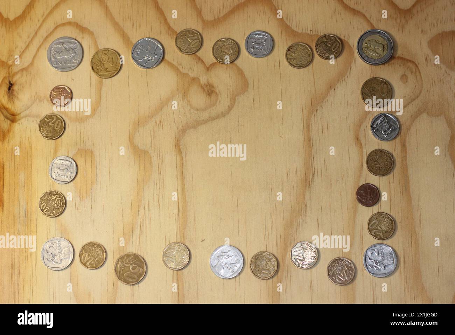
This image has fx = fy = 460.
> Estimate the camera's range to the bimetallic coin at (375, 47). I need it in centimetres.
It's 32.2 cm away.
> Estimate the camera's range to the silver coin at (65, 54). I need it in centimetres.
It's 32.8 cm away.
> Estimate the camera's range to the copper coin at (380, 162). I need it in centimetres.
It's 31.6 cm away.
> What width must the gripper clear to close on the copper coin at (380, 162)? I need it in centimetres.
Something like 1.9 cm.
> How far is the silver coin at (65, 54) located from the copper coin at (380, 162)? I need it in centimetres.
Somewhere around 23.4 cm.
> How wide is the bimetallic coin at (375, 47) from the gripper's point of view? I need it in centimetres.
Roughly 2.6 cm.
